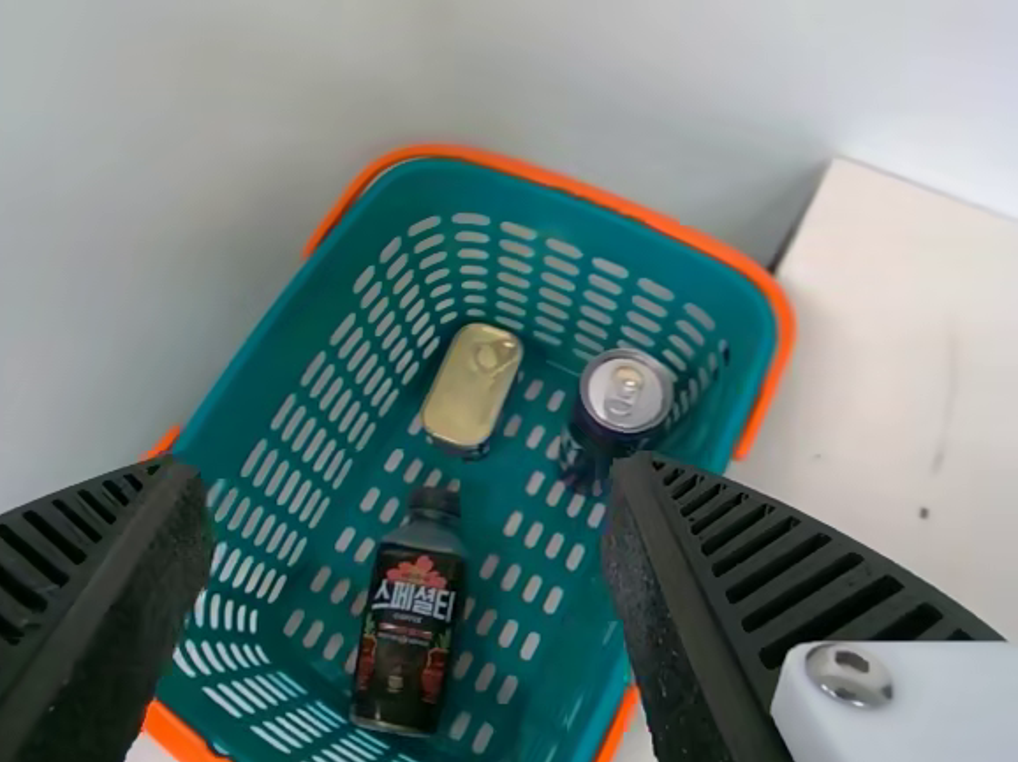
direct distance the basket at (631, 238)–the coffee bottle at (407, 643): 296 mm.
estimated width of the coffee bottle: 58 mm.
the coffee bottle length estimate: 161 mm.
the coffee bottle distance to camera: 444 mm.
